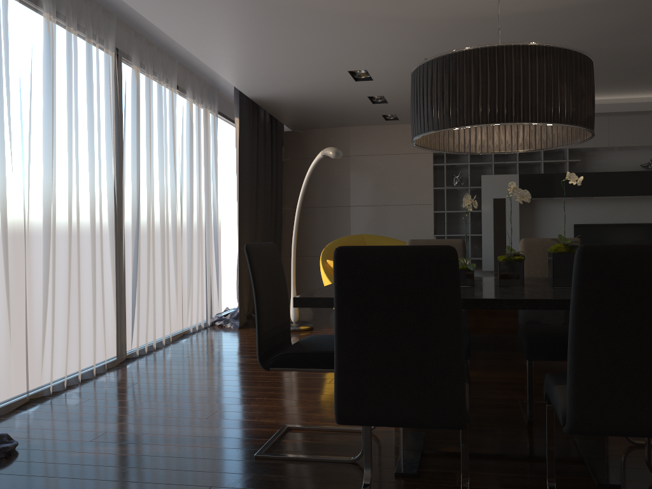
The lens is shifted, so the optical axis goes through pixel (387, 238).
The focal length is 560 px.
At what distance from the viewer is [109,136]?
4.16 m

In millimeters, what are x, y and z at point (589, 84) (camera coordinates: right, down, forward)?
(825, -630, 2283)

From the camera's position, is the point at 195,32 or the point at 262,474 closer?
the point at 262,474

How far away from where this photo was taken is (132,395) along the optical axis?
3543 millimetres

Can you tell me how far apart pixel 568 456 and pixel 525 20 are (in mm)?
2926

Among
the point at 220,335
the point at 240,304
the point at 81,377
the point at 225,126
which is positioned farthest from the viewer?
the point at 225,126

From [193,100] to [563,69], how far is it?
183 inches

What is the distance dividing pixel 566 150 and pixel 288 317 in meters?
5.55

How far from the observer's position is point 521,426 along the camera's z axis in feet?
8.13

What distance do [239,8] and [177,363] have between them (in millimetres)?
2694

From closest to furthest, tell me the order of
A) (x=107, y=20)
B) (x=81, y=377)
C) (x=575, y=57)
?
(x=575, y=57) → (x=81, y=377) → (x=107, y=20)

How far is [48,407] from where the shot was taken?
3.31 metres

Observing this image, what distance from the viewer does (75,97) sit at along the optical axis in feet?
12.5

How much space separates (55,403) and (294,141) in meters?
5.27

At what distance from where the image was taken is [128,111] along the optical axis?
4.55 meters

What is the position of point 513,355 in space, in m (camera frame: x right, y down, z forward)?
(0.56, 0.52, 2.48)

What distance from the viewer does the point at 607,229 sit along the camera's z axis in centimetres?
749

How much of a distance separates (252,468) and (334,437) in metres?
0.48

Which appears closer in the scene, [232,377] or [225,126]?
[232,377]

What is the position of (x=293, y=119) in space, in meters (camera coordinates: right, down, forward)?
(-1.22, -1.55, 7.24)

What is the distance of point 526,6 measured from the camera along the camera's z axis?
3.71 m

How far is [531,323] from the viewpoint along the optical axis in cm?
247
